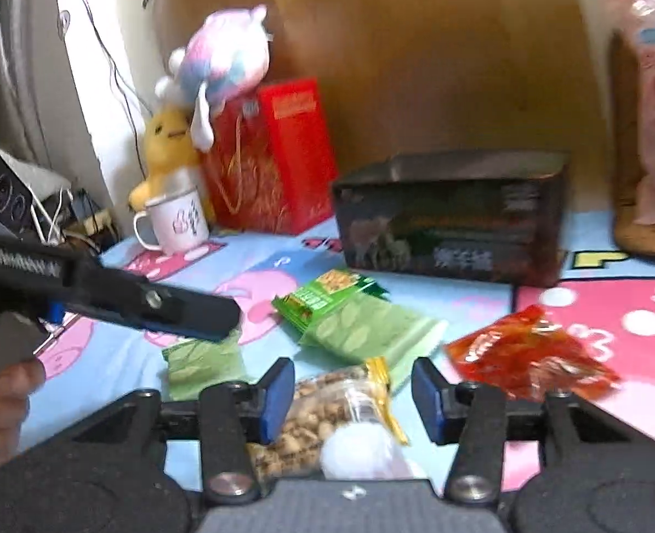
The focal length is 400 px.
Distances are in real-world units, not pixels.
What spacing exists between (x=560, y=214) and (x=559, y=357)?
0.12 meters

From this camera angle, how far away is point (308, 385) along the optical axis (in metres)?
0.21

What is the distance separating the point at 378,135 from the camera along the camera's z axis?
53.1 cm

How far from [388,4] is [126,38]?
670 mm

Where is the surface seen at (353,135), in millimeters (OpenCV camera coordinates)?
(35, -184, 554)

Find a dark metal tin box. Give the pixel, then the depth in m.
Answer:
(451, 217), 0.297 m

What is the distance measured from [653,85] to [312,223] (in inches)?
17.17

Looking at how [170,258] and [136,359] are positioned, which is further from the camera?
[170,258]

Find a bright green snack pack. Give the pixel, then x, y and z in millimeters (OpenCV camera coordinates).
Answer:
(328,299), at (1, 25, 304)

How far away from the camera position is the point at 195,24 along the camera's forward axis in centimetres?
61.8

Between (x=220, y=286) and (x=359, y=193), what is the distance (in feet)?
0.60

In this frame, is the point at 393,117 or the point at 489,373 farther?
the point at 393,117

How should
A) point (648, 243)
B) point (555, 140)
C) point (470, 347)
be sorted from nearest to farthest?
point (470, 347) → point (648, 243) → point (555, 140)

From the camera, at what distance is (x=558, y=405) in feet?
0.26

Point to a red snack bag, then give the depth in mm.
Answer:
[531,354], 198 mm

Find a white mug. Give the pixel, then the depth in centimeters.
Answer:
(177,223), 56.9 centimeters

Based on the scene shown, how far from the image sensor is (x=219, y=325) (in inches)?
6.35

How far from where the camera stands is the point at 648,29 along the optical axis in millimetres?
237

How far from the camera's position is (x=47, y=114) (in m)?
0.85

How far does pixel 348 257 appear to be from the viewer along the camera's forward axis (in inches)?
15.15

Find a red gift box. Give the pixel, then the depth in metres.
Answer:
[273,160], 0.492 metres

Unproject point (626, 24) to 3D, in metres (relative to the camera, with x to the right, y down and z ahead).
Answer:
(0.278, -0.231, 0.256)
